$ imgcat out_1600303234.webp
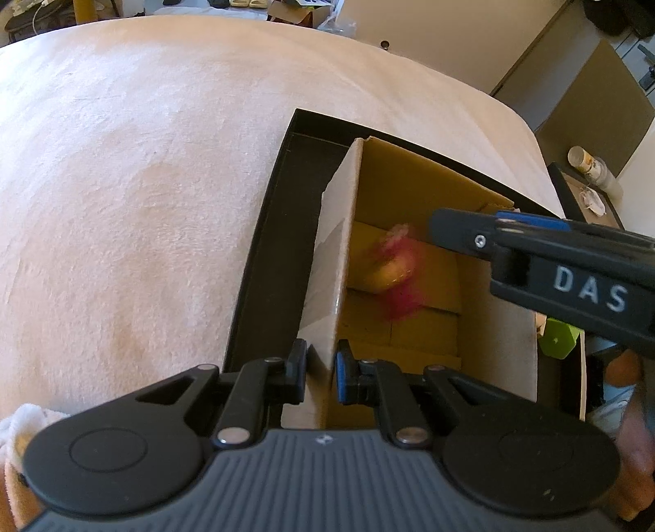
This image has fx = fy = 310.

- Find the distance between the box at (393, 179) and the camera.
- The box at (393, 179) appears at a camera distance of 216mm.
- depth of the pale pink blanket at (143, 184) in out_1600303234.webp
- Looking through the camera, the pale pink blanket at (143, 184) in out_1600303234.webp is about 239mm away.
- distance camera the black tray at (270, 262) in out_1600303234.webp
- The black tray at (270, 262) in out_1600303234.webp is at a depth of 243mm.
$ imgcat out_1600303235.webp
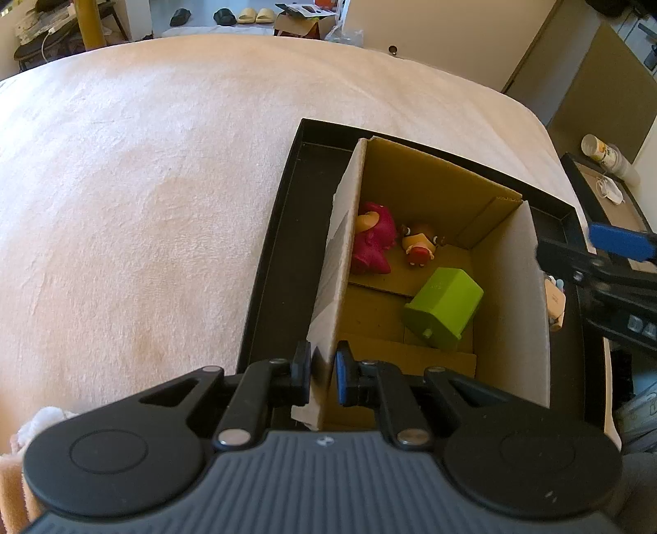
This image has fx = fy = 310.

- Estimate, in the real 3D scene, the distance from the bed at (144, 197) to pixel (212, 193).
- The direct distance between the bed at (144, 197) and pixel (212, 193) works out to 74mm.
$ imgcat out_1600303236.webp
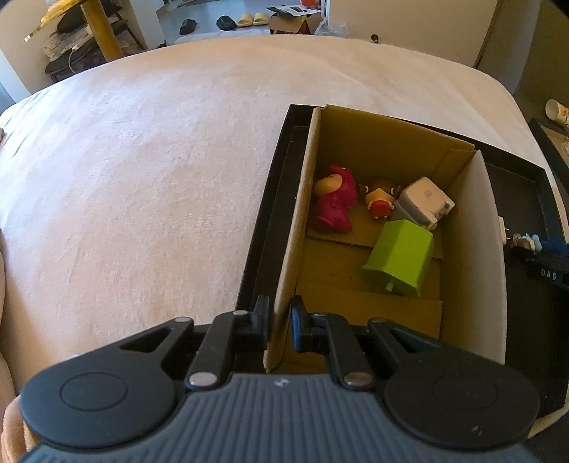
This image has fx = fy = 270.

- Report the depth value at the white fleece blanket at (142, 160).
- The distance from the camera to the white fleece blanket at (142, 160) is 311mm.
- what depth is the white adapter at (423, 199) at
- The distance between the lens and the white adapter at (423, 199) is 206mm.
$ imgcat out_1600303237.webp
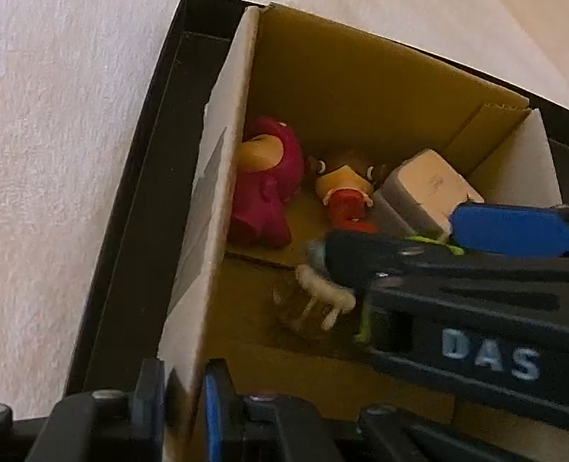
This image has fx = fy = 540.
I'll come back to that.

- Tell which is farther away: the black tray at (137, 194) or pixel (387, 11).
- Depth comparison of the black tray at (137, 194) and pixel (387, 11): the farther is pixel (387, 11).
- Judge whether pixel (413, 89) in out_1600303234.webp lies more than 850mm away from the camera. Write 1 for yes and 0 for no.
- 0
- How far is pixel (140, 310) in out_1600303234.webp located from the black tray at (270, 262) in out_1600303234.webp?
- Going straight from pixel (140, 310) in out_1600303234.webp to the black tray at (270, 262) in out_1600303234.webp covers 112mm.
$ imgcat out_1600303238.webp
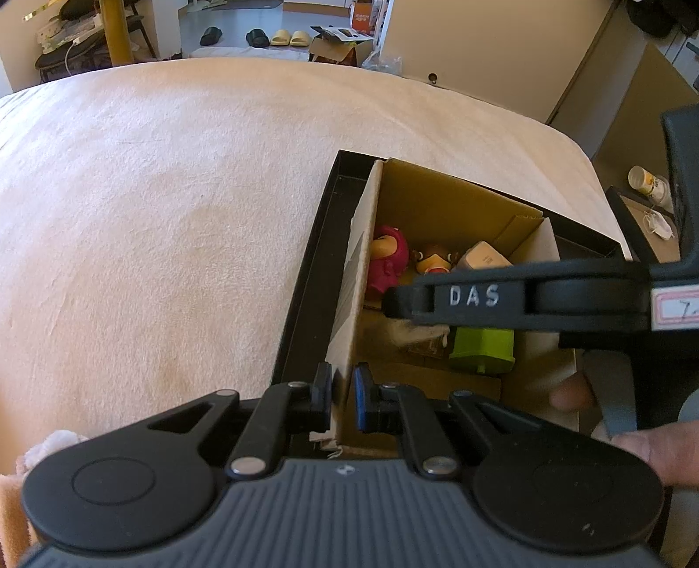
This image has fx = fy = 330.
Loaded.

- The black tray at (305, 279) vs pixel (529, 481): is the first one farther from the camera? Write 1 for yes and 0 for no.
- 1
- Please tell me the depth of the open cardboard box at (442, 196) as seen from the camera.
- The depth of the open cardboard box at (442, 196) is 243mm.
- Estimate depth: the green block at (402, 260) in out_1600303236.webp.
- The green block at (402, 260) in out_1600303236.webp lies at roughly 185mm from the camera.
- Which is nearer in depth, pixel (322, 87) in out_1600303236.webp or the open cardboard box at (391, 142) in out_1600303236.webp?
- Between pixel (322, 87) in out_1600303236.webp and the open cardboard box at (391, 142) in out_1600303236.webp, the one more in the foreground is the open cardboard box at (391, 142) in out_1600303236.webp.
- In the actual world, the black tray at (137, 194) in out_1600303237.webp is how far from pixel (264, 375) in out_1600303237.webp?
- From the black tray at (137, 194) in out_1600303237.webp to pixel (264, 375) in out_1600303237.webp it is 110mm.
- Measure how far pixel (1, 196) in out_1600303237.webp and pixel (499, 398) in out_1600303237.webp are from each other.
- The vector from pixel (1, 196) in out_1600303237.webp to pixel (499, 398) in out_1600303237.webp has a length of 240mm.
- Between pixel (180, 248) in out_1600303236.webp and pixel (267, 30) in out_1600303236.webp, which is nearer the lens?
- Comparing pixel (267, 30) in out_1600303236.webp with pixel (180, 248) in out_1600303236.webp, the nearer to the camera is pixel (180, 248) in out_1600303236.webp.
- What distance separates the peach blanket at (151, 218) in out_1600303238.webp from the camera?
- In camera coordinates, the peach blanket at (151, 218) in out_1600303238.webp has a depth of 286mm.
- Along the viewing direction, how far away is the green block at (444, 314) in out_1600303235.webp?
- The depth of the green block at (444, 314) in out_1600303235.webp is 204mm.
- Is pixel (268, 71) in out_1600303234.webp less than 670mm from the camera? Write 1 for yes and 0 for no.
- 1
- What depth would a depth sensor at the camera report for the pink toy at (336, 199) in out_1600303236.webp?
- The camera is separated from the pink toy at (336, 199) in out_1600303236.webp by 224mm.
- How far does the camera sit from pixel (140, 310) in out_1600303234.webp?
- The photo places pixel (140, 310) in out_1600303234.webp at a depth of 201mm.
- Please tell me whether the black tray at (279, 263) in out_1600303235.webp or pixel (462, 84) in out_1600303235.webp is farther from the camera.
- Comparing pixel (462, 84) in out_1600303235.webp and the black tray at (279, 263) in out_1600303235.webp, the more distant object is pixel (462, 84) in out_1600303235.webp.
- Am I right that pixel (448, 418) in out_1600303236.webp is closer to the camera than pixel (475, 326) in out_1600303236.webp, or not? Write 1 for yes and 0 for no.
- 1
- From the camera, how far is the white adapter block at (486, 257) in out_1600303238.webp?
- From where the picture was taken, the white adapter block at (486, 257) in out_1600303238.webp is about 258mm away.
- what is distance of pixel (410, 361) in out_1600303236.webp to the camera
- The depth of pixel (410, 361) in out_1600303236.webp is 61mm.
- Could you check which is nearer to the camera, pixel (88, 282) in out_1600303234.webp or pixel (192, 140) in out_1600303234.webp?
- Comparing how far pixel (88, 282) in out_1600303234.webp and pixel (192, 140) in out_1600303234.webp are from the camera, the nearer is pixel (88, 282) in out_1600303234.webp.
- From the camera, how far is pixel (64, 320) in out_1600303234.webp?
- Seen from the camera, pixel (64, 320) in out_1600303234.webp lies at a depth of 177mm.
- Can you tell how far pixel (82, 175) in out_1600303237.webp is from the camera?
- Measured from the camera, pixel (82, 175) in out_1600303237.webp is 262mm away.
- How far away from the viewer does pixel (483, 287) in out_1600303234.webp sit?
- Measured from the camera, pixel (483, 287) in out_1600303234.webp is 227mm away.
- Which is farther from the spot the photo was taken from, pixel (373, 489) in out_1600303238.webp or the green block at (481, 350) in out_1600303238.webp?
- As for pixel (373, 489) in out_1600303238.webp and the green block at (481, 350) in out_1600303238.webp, the farther away is the green block at (481, 350) in out_1600303238.webp.
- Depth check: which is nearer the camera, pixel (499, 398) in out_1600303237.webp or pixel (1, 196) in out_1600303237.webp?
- Comparing pixel (499, 398) in out_1600303237.webp with pixel (1, 196) in out_1600303237.webp, the nearer to the camera is pixel (499, 398) in out_1600303237.webp.
